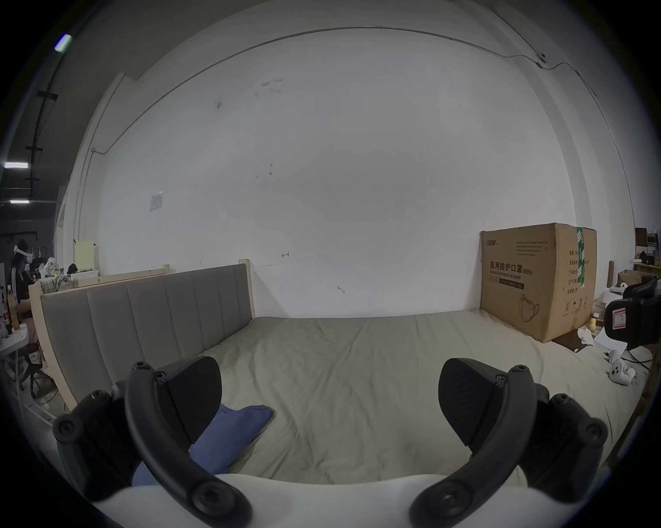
| the point at 428,301 → the point at 267,281 length (m) | 1.03 |
| nearer item, the point at 231,259 vs the point at 407,153 | point at 407,153 |
| point-to-point distance the point at 407,153–the point at 490,221 (m) | 0.71 |
| lens-to-point at 267,281 distance (m) | 1.22 |
| the point at 490,221 distance from lens (m) | 0.99 |
| measured depth of the point at 415,196 (m) | 1.06 |
| camera-to-point at 438,252 distance (m) | 1.07 |
| true distance the point at 438,252 to the point at 415,196 (m) | 0.36 |
